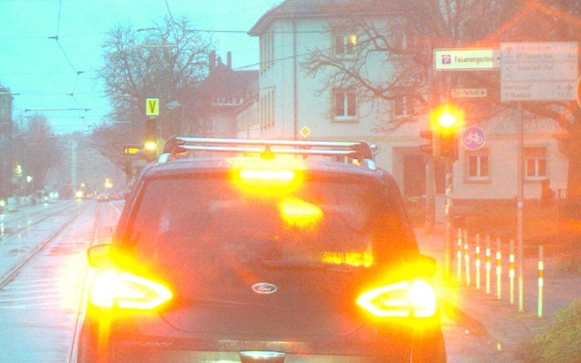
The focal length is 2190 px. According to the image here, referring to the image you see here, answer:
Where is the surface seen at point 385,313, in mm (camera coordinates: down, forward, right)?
(621, 10396, 450)

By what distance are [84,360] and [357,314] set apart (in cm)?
130

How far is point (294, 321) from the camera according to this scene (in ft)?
33.8

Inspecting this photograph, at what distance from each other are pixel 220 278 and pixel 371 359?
0.81 meters

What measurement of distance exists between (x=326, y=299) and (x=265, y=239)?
407 mm

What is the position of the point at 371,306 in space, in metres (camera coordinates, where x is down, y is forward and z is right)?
(0.59, 10.31, 0.38)

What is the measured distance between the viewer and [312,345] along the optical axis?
1030 centimetres

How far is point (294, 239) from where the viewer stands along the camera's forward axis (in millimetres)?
10446

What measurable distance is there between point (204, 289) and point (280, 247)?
42 cm

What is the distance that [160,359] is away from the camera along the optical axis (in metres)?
10.3

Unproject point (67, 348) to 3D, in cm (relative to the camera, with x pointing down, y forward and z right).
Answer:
(78, 1029, -105)

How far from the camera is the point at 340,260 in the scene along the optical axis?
34.0 ft

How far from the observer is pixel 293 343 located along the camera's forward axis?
10315 mm

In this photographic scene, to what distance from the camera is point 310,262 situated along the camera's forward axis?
10.4 metres

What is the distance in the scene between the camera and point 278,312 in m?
10.4

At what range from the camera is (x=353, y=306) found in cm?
1037

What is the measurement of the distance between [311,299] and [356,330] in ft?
0.88
